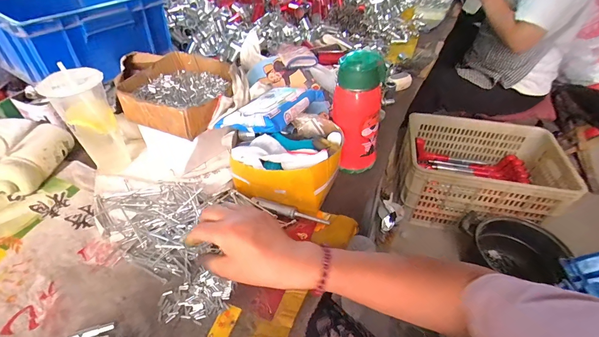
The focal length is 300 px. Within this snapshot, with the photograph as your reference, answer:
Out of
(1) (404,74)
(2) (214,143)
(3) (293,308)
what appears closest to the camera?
(3) (293,308)

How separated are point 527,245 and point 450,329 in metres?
0.90

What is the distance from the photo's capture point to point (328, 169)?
1.494 feet

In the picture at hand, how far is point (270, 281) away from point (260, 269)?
18 millimetres

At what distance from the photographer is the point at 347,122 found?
0.51 metres

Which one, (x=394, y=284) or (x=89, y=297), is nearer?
(x=394, y=284)

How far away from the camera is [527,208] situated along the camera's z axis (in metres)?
1.02

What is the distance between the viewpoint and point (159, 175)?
23.23 inches

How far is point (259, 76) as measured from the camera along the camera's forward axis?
638mm

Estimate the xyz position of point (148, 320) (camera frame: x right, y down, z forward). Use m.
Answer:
(-0.189, 0.189, 0.379)

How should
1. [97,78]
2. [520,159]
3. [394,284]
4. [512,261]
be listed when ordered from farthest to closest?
[520,159], [512,261], [97,78], [394,284]

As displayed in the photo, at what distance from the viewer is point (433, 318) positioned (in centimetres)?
34.8

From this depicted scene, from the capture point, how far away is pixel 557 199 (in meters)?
0.98

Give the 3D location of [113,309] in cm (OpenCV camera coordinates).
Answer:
(-24.0, 18.2, 39.2)

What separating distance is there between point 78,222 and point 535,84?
4.989ft

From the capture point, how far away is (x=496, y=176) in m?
1.25

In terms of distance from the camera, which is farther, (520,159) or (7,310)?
(520,159)

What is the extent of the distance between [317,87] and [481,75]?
0.88m

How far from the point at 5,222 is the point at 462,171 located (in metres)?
1.45

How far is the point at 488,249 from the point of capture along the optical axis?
3.507ft

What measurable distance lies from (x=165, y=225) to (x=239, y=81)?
27.1 centimetres

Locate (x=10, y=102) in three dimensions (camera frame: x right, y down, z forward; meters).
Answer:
(-0.623, -0.141, 0.654)

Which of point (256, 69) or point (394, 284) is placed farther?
point (256, 69)
